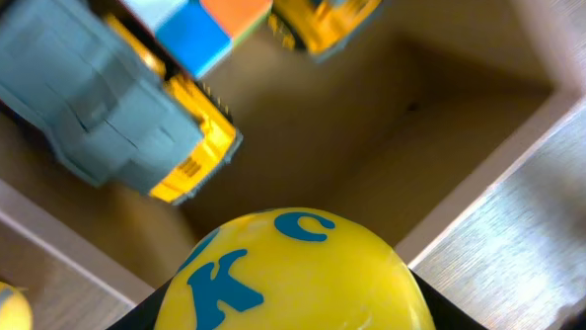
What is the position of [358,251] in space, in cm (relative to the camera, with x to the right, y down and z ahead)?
(1.4, 1.9, 6.9)

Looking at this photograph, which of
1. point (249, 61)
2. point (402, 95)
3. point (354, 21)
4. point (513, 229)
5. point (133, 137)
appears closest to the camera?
point (133, 137)

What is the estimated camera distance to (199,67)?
0.468 feet

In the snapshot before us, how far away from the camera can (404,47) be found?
0.21m

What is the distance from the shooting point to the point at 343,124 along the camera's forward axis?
0.21 metres

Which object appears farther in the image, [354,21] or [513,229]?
[513,229]

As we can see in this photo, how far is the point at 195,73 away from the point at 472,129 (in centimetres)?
13.8

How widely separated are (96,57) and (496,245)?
0.31 metres

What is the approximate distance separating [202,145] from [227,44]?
47mm

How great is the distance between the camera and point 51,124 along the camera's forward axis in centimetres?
12.5

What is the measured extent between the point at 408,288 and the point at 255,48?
0.17 metres

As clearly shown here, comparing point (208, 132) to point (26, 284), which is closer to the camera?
point (208, 132)

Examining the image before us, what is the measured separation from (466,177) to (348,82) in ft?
0.33

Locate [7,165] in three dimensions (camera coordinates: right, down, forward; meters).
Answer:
(-0.100, 0.000, 0.112)

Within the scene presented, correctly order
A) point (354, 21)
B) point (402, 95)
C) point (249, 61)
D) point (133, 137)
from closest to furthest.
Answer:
1. point (133, 137)
2. point (354, 21)
3. point (249, 61)
4. point (402, 95)

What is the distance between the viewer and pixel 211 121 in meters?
0.15

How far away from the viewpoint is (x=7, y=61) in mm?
115

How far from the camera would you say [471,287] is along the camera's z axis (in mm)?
277

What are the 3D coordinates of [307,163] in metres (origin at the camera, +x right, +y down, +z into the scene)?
(0.010, -0.001, 0.216)

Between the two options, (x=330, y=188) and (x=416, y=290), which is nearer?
(x=416, y=290)

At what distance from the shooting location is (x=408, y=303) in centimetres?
6.3

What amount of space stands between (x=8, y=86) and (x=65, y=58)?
0.070 feet

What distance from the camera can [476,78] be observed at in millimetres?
175
